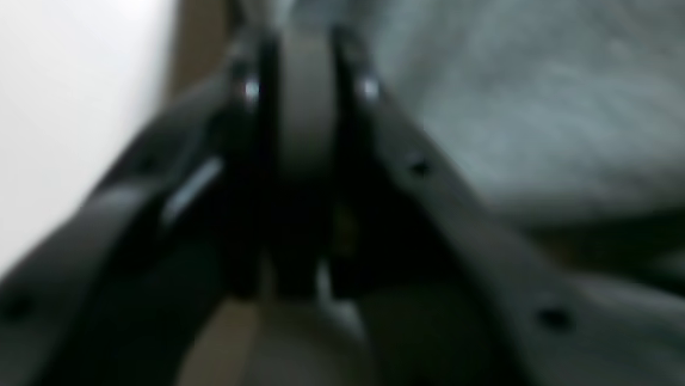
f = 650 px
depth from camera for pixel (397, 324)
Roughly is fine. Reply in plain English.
The range from the camera to pixel (397, 324) is 9 cm.
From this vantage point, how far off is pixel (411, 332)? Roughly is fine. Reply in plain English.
Along the camera's viewing axis, pixel (411, 332) is 8 cm out.
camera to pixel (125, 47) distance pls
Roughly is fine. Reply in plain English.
The camera's distance to pixel (125, 47) comes out to 16 cm.
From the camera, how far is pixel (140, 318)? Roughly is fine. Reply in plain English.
The distance between the lens and pixel (140, 318) is 8 cm.
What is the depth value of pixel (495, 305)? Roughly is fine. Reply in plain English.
From the lens, pixel (495, 305) is about 7 cm away.
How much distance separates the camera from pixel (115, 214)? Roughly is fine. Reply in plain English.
The z-distance from the camera to pixel (115, 214) is 8 cm.
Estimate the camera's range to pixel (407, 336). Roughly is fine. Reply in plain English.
The range from the camera to pixel (407, 336) is 8 cm.
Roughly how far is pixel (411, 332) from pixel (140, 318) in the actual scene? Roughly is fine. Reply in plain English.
The real-world distance between pixel (411, 332) and pixel (140, 318) is approximately 3 cm.
